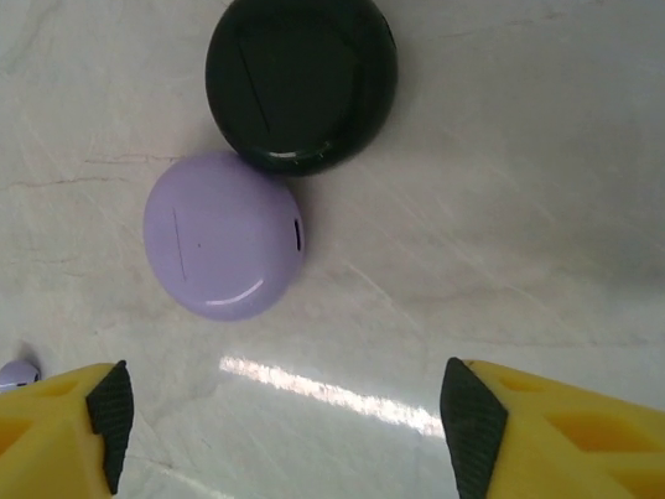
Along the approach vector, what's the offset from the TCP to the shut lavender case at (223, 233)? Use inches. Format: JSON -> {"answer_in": 1.7}
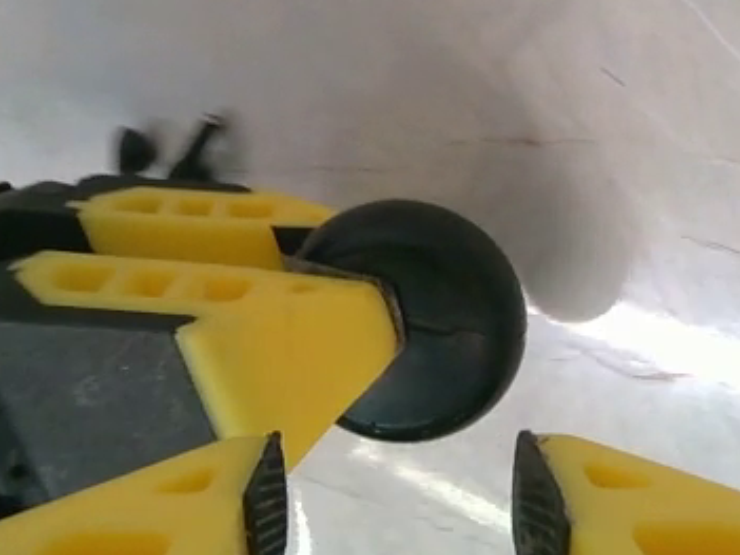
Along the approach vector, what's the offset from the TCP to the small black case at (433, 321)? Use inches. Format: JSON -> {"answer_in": 2.2}
